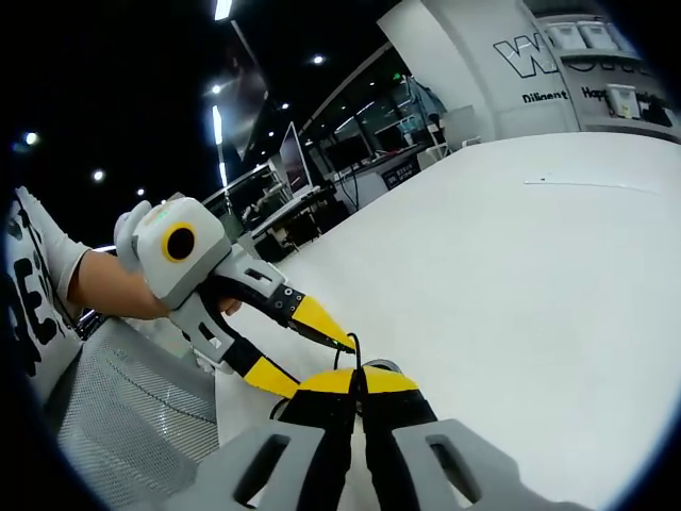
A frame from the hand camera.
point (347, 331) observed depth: 22.3 centimeters
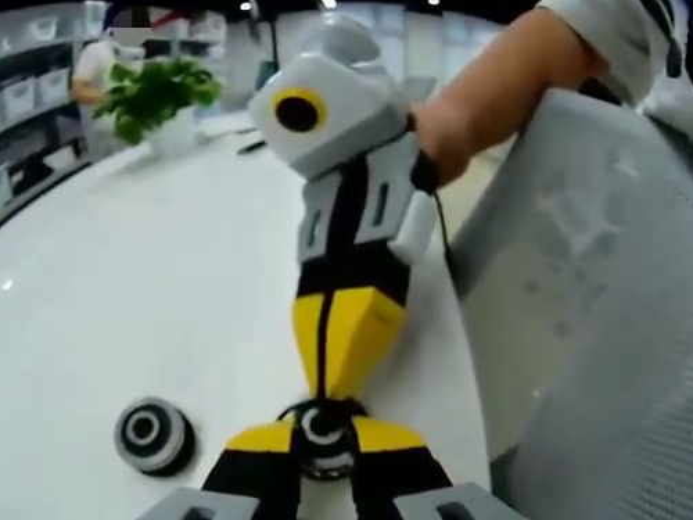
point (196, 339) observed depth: 17.5 centimeters
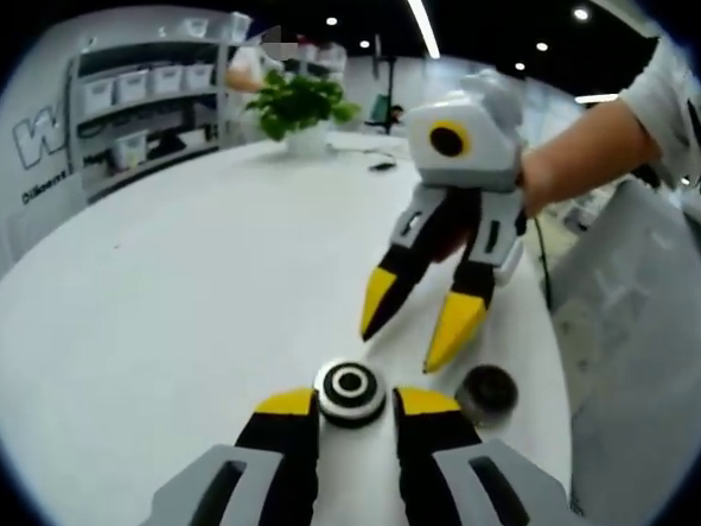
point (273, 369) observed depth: 15.4 centimeters
